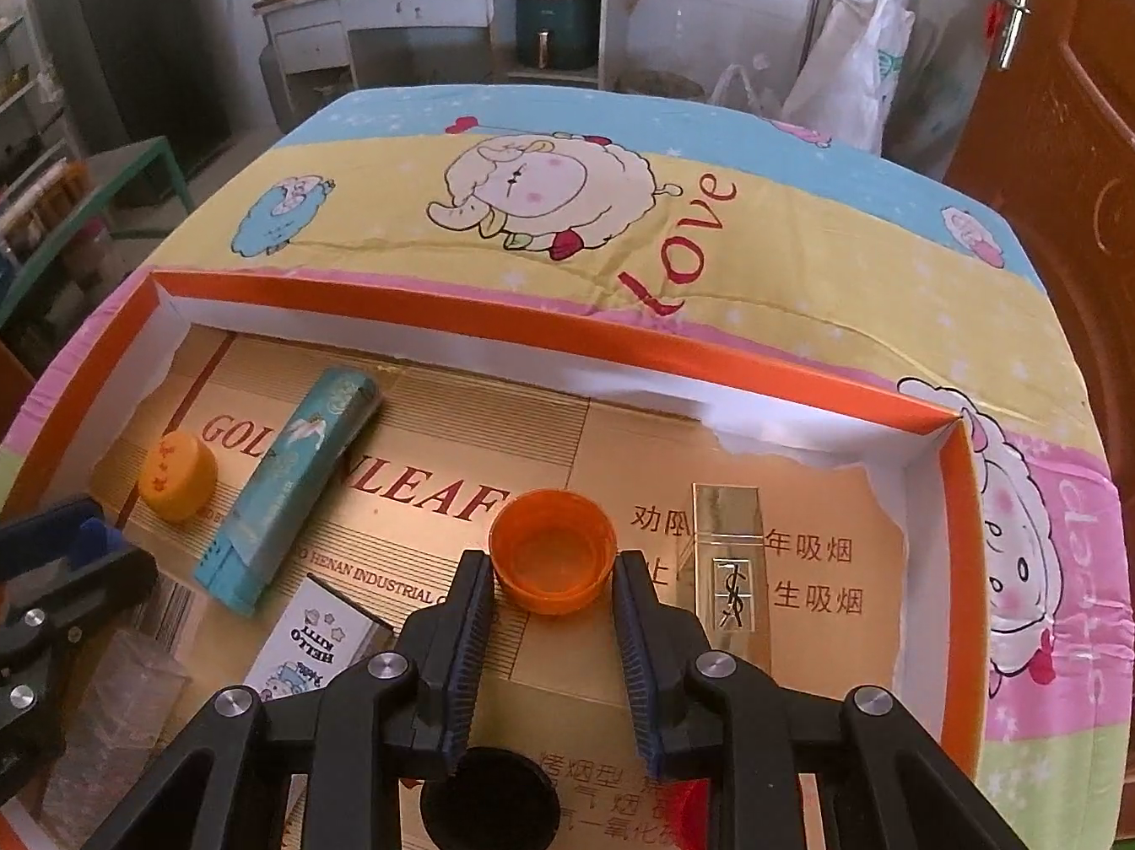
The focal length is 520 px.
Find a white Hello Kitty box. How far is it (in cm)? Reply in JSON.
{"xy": [310, 648], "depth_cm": 10.3}
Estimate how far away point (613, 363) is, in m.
0.142
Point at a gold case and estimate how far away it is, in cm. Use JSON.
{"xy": [730, 567], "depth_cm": 11.2}
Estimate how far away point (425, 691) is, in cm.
7.2
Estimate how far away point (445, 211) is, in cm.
21.9
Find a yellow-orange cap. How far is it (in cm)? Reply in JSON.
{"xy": [177, 476], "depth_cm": 12.9}
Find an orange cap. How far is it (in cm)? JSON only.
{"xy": [554, 549], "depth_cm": 12.4}
